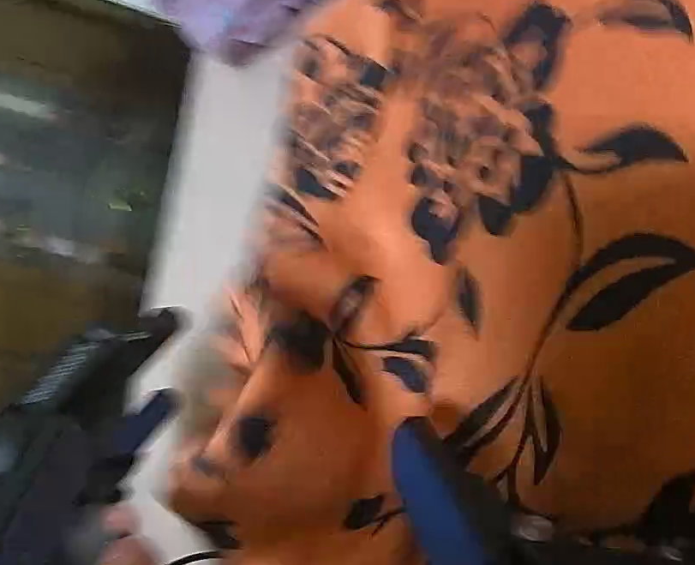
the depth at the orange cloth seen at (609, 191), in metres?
0.107 meters.
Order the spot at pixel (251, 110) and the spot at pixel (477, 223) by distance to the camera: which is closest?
The spot at pixel (477, 223).
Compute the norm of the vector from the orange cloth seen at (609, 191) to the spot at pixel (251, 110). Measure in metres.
0.399 meters.
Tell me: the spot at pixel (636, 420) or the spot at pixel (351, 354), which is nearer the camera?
The spot at pixel (636, 420).
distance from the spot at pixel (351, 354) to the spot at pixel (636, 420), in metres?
0.095 meters.
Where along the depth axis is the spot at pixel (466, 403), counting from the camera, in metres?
0.130 meters.
